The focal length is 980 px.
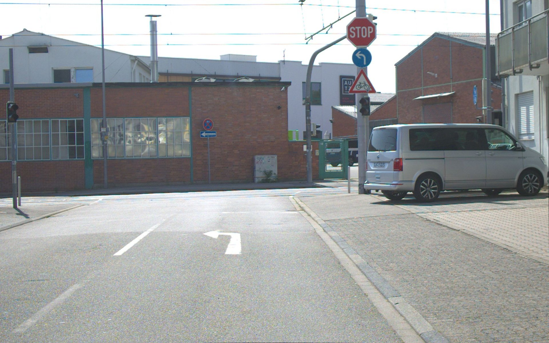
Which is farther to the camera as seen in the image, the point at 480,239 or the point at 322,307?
the point at 480,239

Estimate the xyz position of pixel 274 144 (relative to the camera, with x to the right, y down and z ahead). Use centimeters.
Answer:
(7, -120, 4977)

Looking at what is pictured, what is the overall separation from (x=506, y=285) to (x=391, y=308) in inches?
59.5

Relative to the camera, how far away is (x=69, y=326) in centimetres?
846

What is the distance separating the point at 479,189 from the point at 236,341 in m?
17.8

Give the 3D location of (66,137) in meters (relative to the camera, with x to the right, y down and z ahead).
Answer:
(-10.09, -1.47, 47.98)

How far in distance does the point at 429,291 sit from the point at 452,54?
5693 centimetres

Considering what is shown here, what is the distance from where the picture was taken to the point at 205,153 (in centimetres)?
4901

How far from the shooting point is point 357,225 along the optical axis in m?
19.1

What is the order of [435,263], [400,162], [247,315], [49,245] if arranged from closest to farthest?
[247,315]
[435,263]
[49,245]
[400,162]

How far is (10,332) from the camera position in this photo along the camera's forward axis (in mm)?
8234

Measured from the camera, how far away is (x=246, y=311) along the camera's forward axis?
9.29 m

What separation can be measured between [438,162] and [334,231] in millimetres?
6678

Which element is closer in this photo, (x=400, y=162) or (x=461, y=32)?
(x=400, y=162)

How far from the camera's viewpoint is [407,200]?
81.6 feet

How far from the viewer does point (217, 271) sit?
40.0 feet

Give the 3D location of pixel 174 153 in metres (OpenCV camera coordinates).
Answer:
(-4.89, -0.72, 48.65)

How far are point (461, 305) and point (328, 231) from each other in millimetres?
9007

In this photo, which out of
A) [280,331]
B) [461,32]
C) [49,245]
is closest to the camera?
[280,331]

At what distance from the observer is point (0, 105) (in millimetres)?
47406

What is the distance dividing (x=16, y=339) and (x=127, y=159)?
40.5m

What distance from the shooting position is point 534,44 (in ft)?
79.2

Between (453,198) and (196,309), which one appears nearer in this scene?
(196,309)
